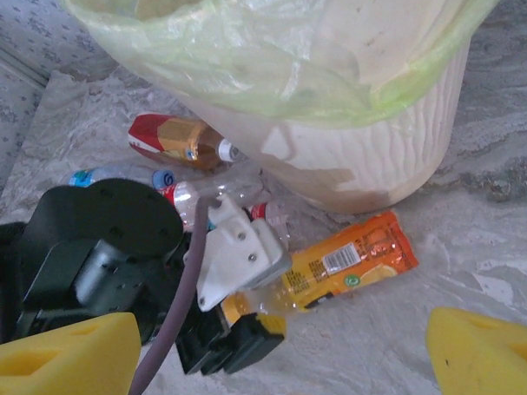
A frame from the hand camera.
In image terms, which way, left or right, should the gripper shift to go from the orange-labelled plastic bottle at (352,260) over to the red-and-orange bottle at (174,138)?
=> left
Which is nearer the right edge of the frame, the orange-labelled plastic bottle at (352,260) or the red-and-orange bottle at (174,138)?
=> the orange-labelled plastic bottle
